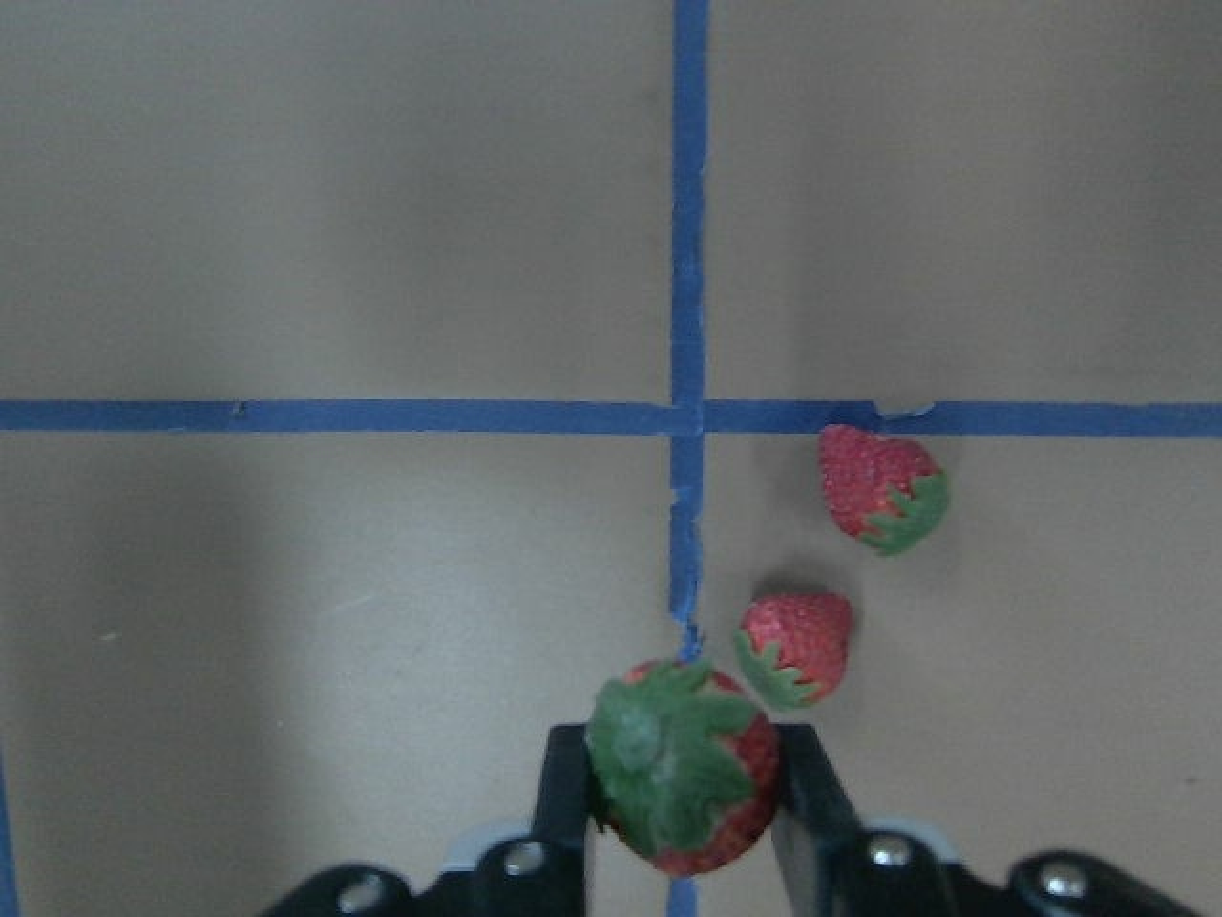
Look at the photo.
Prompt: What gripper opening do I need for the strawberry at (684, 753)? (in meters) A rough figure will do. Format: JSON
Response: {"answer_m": 0.03}

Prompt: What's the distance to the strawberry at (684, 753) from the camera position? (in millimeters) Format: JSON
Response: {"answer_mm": 130}

